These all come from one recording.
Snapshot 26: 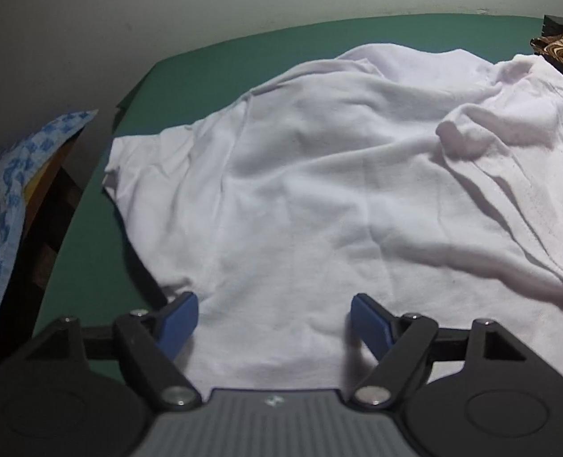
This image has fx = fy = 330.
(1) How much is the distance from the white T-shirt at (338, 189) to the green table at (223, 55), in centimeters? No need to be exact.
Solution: 34cm
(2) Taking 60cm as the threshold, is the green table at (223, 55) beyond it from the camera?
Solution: no
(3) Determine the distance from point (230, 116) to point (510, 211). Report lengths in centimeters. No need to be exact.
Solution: 23cm
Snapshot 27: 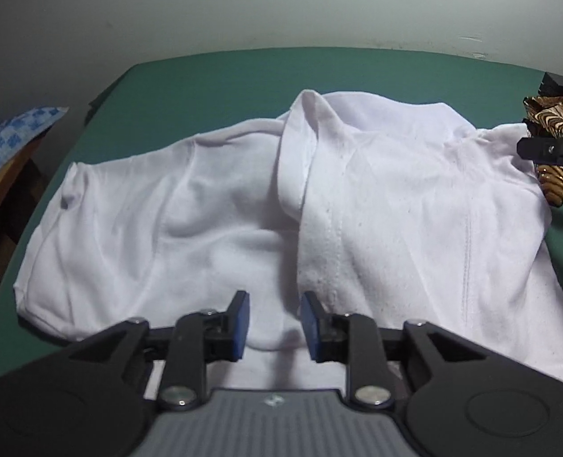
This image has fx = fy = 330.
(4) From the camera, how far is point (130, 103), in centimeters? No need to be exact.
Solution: 38cm
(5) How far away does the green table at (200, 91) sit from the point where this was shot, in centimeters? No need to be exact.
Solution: 38cm
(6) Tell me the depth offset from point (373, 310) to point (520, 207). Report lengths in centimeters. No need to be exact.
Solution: 4cm
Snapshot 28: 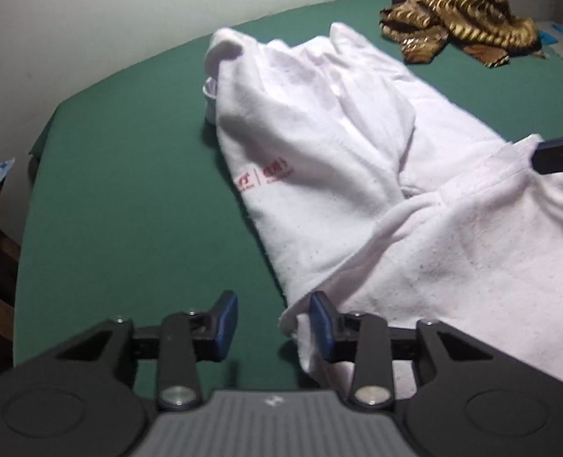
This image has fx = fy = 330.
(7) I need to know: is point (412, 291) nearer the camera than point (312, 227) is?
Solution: yes
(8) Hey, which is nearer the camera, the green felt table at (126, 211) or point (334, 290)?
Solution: point (334, 290)
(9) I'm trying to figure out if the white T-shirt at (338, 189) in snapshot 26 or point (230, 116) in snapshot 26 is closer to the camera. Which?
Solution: the white T-shirt at (338, 189) in snapshot 26
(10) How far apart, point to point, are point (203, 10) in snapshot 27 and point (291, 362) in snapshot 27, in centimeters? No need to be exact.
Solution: 47cm
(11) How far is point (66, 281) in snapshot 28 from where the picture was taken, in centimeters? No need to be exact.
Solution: 24cm
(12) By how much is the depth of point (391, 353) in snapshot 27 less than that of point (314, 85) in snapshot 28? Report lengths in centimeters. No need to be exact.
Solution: 18cm
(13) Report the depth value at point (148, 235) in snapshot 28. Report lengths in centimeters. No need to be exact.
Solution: 26cm
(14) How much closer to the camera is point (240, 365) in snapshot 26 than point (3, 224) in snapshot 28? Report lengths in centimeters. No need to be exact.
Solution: 41cm
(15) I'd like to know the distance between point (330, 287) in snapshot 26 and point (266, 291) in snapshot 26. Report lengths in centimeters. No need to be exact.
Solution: 4cm
